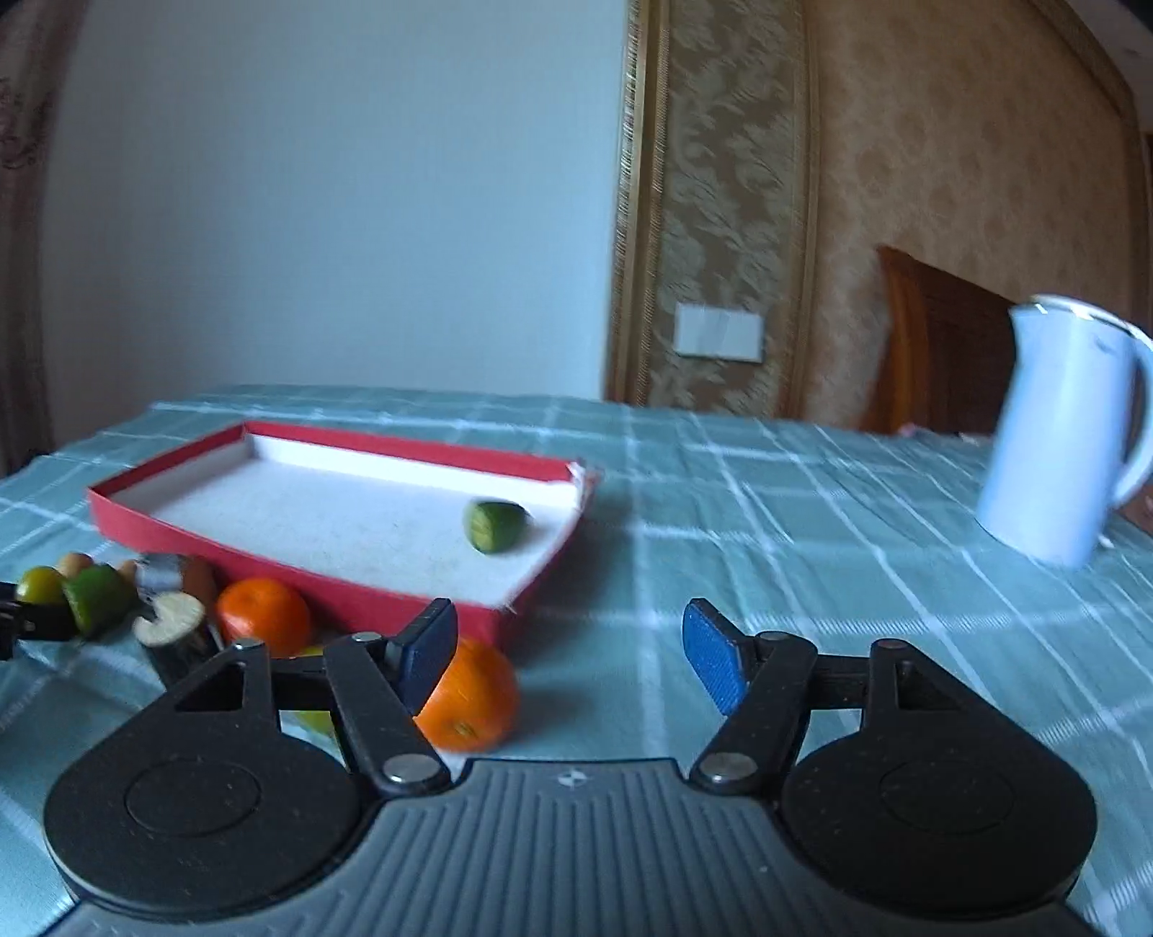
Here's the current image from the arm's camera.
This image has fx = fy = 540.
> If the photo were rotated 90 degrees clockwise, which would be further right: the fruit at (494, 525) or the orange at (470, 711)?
The fruit
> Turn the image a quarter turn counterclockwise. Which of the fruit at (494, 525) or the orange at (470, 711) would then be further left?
The fruit
